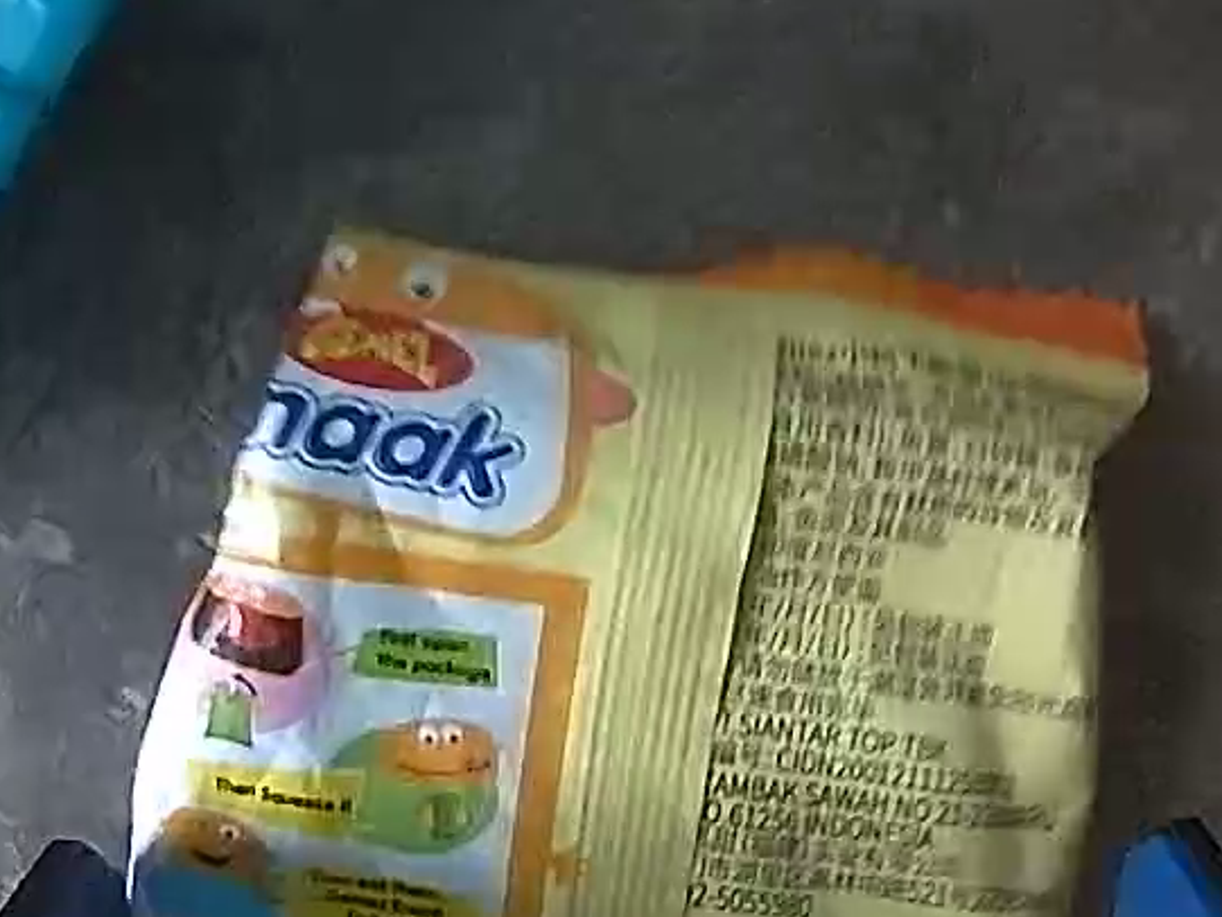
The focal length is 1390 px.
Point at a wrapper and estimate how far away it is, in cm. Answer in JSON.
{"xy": [629, 757], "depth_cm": 11.7}
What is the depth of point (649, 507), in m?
0.118
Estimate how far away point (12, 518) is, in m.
0.132
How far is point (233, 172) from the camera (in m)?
0.131
